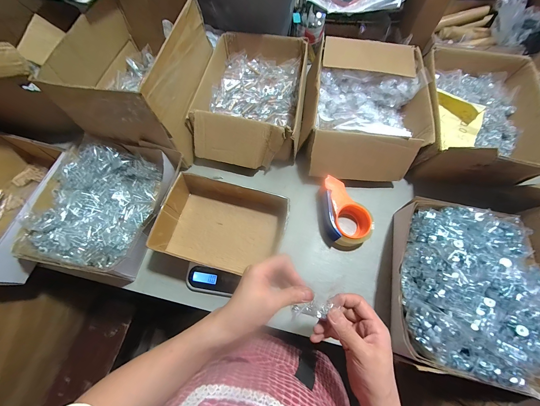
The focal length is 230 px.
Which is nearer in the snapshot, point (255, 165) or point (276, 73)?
point (255, 165)

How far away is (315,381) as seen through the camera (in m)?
0.364

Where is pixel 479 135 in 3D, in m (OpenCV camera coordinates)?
(0.545, -0.176, 0.590)

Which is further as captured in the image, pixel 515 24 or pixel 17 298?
pixel 515 24

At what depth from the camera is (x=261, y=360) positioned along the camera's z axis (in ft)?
1.169

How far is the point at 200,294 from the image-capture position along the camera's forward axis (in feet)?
1.622

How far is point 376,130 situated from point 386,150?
5.5cm

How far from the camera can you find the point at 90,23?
493 millimetres

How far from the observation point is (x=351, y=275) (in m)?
0.517

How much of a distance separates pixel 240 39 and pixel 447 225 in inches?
27.20

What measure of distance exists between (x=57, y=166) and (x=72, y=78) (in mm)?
196

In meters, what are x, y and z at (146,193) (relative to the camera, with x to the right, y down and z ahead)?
(-0.311, -0.024, 0.573)

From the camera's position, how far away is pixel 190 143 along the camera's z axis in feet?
1.890

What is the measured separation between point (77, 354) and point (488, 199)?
1.248 meters

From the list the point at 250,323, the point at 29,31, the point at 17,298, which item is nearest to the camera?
the point at 250,323

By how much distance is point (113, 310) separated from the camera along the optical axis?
2.631ft

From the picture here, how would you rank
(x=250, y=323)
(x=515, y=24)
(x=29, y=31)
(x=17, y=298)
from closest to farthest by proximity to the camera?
(x=250, y=323)
(x=29, y=31)
(x=17, y=298)
(x=515, y=24)

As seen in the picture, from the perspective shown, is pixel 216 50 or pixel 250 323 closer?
pixel 250 323

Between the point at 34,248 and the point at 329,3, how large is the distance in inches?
36.75

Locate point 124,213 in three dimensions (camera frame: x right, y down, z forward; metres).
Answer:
(-0.356, 0.026, 0.556)

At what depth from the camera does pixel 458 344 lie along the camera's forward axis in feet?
1.211

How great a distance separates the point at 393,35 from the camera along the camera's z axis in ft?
2.322

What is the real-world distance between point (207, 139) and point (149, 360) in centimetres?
45.0
